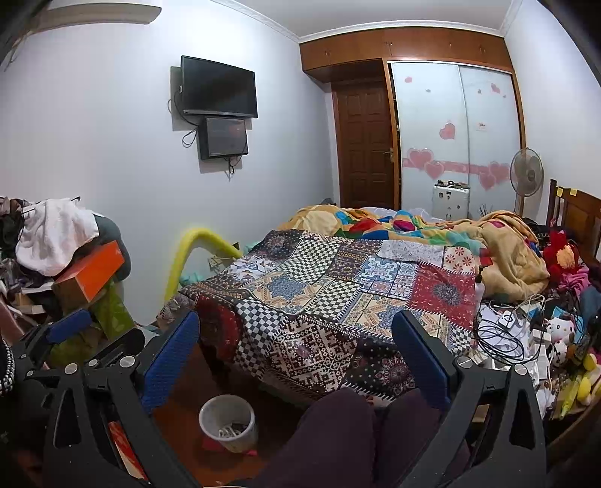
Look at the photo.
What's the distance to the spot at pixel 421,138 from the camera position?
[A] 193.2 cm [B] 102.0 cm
A
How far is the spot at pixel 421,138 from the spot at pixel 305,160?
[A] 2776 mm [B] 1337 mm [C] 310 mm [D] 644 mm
B
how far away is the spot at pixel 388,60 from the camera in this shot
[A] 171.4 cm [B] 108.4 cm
A
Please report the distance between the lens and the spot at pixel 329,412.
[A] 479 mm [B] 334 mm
B
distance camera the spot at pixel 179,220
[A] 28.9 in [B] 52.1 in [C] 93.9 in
B
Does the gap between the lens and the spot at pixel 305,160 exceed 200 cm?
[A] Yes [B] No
A
